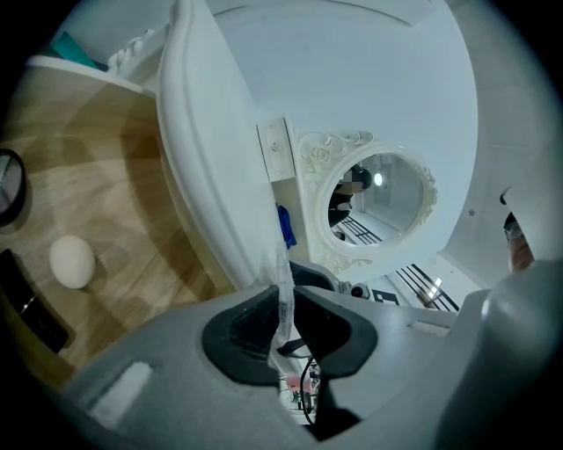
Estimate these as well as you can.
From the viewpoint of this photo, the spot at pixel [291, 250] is 56 centimetres away.
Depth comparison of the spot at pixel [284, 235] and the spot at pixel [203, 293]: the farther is the spot at pixel [284, 235].
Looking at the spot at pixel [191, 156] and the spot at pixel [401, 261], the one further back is the spot at pixel [401, 261].
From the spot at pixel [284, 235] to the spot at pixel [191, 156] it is 41 centimetres.
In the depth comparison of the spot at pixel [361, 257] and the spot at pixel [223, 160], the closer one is the spot at pixel [223, 160].
